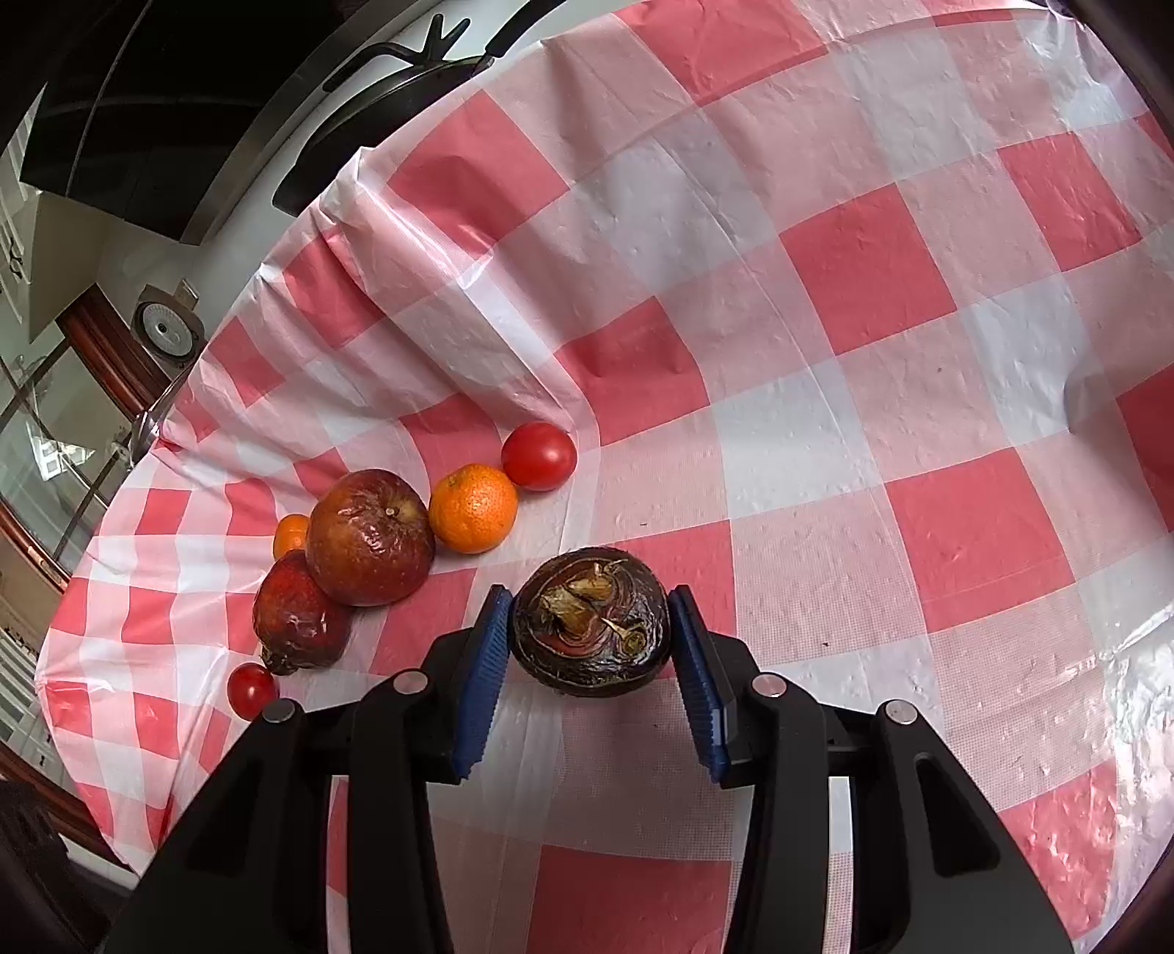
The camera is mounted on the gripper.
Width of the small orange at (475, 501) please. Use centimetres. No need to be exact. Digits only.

4

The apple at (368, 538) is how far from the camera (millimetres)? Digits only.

178

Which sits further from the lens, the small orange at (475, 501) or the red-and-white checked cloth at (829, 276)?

small orange

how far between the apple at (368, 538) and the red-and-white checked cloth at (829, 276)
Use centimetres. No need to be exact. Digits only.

22

